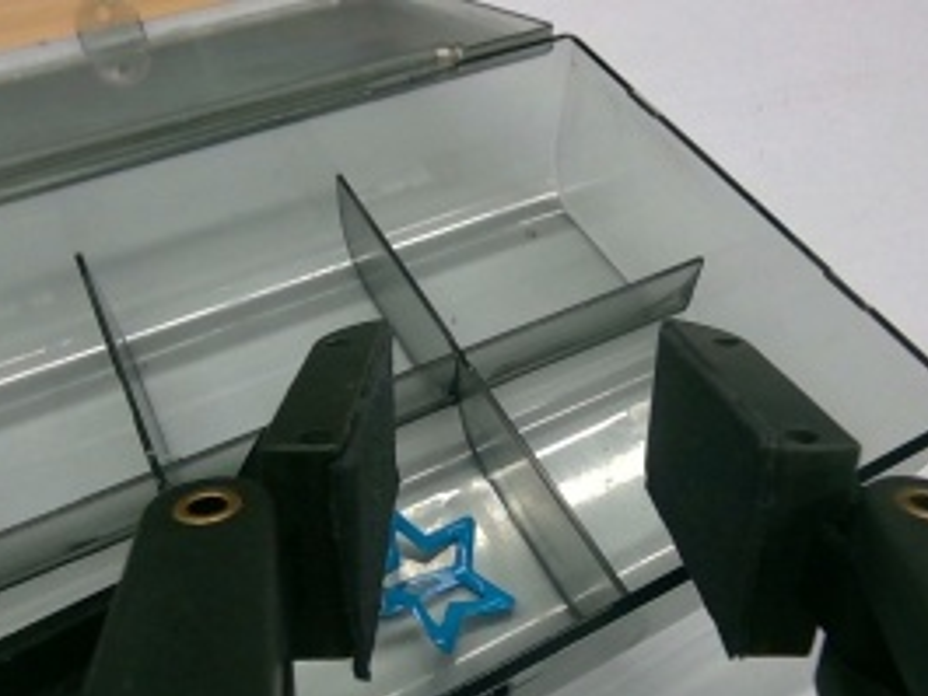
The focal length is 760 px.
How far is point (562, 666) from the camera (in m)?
0.108
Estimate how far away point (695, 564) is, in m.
0.094
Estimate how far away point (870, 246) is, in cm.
20.9
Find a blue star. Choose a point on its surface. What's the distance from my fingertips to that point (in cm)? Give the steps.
Where the fingertips would meet: pixel (540, 433), depth ≈ 11.2 cm
Blue star: pixel (414, 589), depth ≈ 14.3 cm
Ahead = object depth - fingertip depth = 14.3 - 11.2 = 3.1 cm
Right of the fingertips ≈ -2.1 cm
Down from the fingertips ≈ 3.0 cm
Total distance = sqrt(ahead^2 + right^2 + down^2) = sqrt(3.1^2 + (-2.1)^2 + 3.0^2) = 4.8 cm
